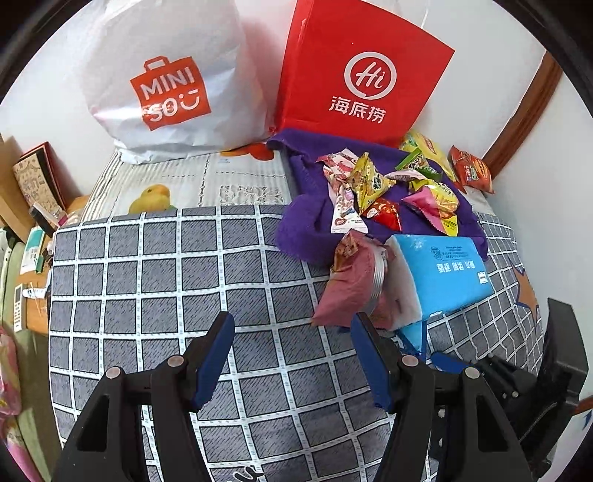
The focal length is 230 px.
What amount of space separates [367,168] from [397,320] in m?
0.166

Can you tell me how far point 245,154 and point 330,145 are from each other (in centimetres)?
13.5

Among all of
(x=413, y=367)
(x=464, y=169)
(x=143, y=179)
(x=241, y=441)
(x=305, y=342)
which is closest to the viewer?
(x=413, y=367)

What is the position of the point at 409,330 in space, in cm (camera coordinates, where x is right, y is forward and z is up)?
(13.0, 21.8, -8.1)

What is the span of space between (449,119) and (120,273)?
2.351ft

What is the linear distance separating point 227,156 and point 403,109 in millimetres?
296

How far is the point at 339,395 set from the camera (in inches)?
6.77

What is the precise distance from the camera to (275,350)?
0.606 feet

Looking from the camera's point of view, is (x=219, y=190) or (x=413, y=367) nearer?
(x=413, y=367)

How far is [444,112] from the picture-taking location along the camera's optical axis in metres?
0.382

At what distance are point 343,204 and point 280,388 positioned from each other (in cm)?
20.6

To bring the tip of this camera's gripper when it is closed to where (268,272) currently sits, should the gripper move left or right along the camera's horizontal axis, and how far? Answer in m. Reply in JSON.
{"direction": "left", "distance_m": 0.022}

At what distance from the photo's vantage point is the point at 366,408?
0.166 m

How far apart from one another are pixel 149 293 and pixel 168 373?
0.483ft

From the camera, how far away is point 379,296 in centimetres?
18.2

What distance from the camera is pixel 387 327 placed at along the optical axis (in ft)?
0.685

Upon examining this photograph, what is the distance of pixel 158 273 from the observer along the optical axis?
0.192m

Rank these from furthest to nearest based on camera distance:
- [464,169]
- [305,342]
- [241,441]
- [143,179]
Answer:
[464,169] → [143,179] → [305,342] → [241,441]

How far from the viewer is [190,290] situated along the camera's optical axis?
0.193m

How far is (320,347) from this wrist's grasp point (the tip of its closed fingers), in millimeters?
82

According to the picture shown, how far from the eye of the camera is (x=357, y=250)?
0.634 feet

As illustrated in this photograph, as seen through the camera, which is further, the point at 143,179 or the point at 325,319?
the point at 143,179

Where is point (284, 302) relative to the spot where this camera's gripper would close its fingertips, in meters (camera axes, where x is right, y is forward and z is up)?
(-0.006, 0.078, -0.007)

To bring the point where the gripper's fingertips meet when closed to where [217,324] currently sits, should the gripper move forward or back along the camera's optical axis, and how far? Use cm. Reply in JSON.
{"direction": "back", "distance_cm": 2.8}

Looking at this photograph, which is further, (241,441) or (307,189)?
(307,189)

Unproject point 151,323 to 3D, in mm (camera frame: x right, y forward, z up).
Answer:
(-124, 169, -59)

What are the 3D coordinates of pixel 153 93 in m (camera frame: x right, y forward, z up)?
(-0.167, 0.184, 0.198)
